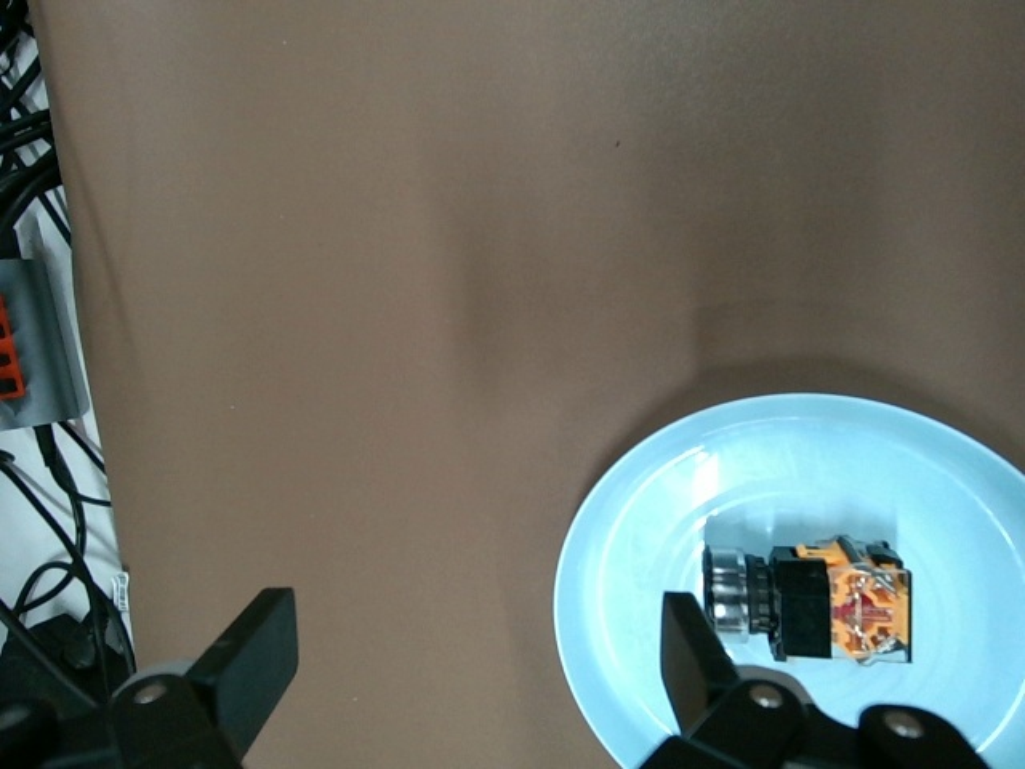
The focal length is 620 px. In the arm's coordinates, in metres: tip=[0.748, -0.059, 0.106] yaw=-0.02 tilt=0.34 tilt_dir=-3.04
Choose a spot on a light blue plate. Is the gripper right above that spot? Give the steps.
Light blue plate: pixel (639, 527)
Where the gripper would land: (578, 505)
Offset right in the image ≈ 0.027 m
Offset up in the image ≈ -0.005 m
Image right, in the arm's axes = (cos(yaw), sin(yaw)) = (cos(-0.02), sin(-0.02)) = (1.000, -0.020)
Image up, in the arm's axes = (-sin(yaw), cos(yaw)) = (0.020, 1.000)
Move = offset right × image right + offset up × image up = 0.027 × (1.000, -0.020) + (-0.005) × (0.020, 1.000) = (0.027, -0.006) m
New position = tip + move = (0.748, -0.059) + (0.027, -0.006) = (0.775, -0.065) m
Length of the move = √(0.027² + (-0.006)²) = 0.028 m
Lined up (within 0.02 m)? 0.028 ≥ 0.02, so no
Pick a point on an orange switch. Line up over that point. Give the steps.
Orange switch: pixel (809, 601)
Where the gripper would land: (578, 505)
Offset right in the image ≈ 0.088 m
Offset up in the image ≈ -0.018 m
Image right, in the arm's axes = (cos(yaw), sin(yaw)) = (cos(-0.02), sin(-0.02)) = (1.000, -0.020)
Image up, in the arm's axes = (-sin(yaw), cos(yaw)) = (0.020, 1.000)
Move = offset right × image right + offset up × image up = 0.088 × (1.000, -0.020) + (-0.018) × (0.020, 1.000) = (0.088, -0.020) m
New position = tip + move = (0.748, -0.059) + (0.088, -0.020) = (0.836, -0.079) m
Length of the move = √(0.088² + (-0.020)²) = 0.090 m
Already lined up (within 0.02 m)? 0.090 ≥ 0.02, so no
